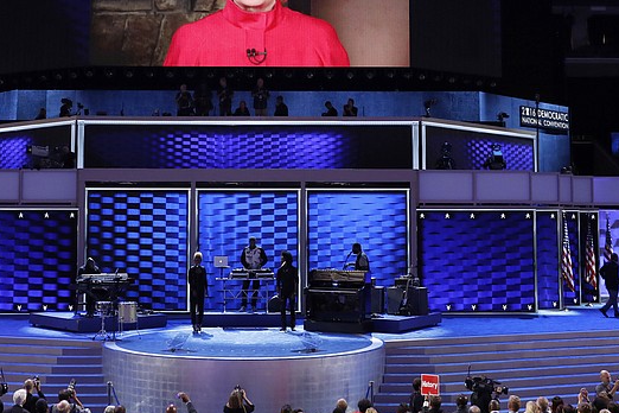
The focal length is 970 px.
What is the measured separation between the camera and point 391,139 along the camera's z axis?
24.2 m

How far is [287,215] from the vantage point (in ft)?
75.3

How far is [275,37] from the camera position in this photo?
27.2 m

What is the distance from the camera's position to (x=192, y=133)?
23.7 m

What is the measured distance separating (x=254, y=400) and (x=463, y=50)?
16410mm

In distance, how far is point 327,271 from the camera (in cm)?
1932

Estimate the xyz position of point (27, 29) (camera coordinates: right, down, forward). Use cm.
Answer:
(-809, -509, 2747)

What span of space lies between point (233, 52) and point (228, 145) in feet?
14.8

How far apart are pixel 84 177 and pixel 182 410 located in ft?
30.1

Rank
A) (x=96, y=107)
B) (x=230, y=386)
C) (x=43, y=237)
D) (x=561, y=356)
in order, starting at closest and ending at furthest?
(x=230, y=386)
(x=561, y=356)
(x=43, y=237)
(x=96, y=107)

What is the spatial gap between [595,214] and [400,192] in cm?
705

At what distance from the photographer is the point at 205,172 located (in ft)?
74.5

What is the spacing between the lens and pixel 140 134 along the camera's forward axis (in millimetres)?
23549

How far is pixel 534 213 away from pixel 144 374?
12523mm

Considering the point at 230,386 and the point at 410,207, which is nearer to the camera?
the point at 230,386

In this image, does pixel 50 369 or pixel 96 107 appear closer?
pixel 50 369

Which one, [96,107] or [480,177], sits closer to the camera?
[480,177]

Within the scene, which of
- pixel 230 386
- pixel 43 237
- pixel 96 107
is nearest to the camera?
pixel 230 386

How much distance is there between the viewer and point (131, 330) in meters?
19.3

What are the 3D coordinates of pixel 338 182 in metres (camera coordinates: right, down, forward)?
(0.68, -0.57, 22.96)

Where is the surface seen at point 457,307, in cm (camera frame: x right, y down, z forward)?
(354, 243, 2363)

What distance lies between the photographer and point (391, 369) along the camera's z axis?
55.9ft

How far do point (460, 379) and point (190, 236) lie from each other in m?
8.14
